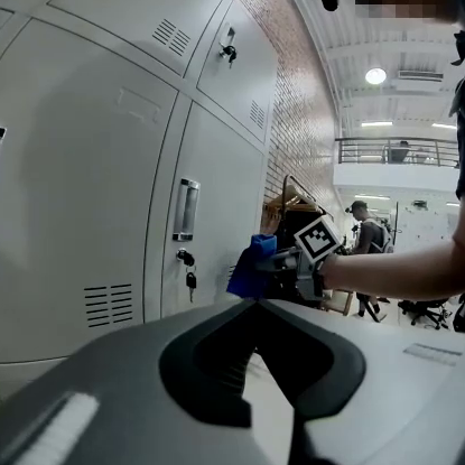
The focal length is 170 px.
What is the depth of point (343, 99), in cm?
392.8
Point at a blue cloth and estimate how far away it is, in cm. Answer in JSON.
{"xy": [248, 284], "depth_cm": 36.5}
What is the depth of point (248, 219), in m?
0.44
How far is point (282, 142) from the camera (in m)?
1.70
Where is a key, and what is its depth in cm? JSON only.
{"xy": [191, 279], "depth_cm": 28.7}
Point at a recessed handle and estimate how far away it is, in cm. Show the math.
Position in the image: (188, 189)
Endpoints: (183, 240), (190, 180)
Apparent size = √((190 - 183)² + (240 - 180)²) = 60 px
True size ≈ 10.5 cm
Depth = focal length · true size / apparent size = 170 · 10.5 / 60 = 29.8 cm
